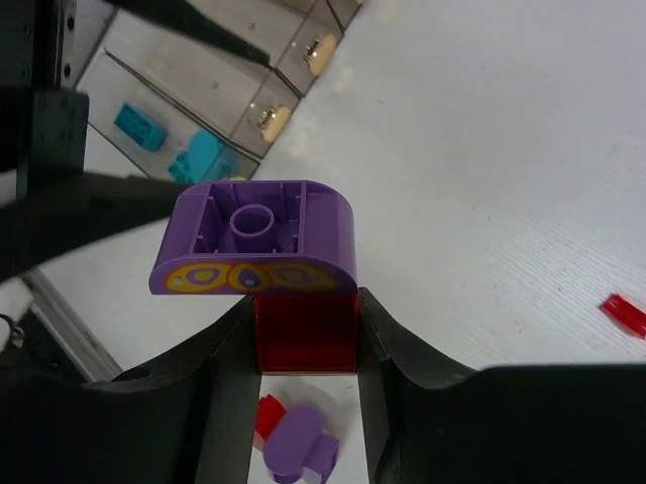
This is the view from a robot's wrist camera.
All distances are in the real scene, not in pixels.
Operator: Report the point-to-point distance between the spot at column 160, row 112 and the spot at column 421, row 231.
Robot: That's roughly 351 mm.
Operator: Say the depth of the spot at column 377, row 150.
Robot: Somewhere near 391 mm.
Operator: How much is the distance from the spot at column 517, row 218 to the spot at column 40, row 297?
Robot: My estimate is 595 mm.
Operator: How much further away from here is the spot at column 160, row 112 than the spot at column 421, row 231?
Robot: 121 mm.
Operator: The spot at column 40, row 297 is how far from the camera?
Robot: Close to 538 mm.
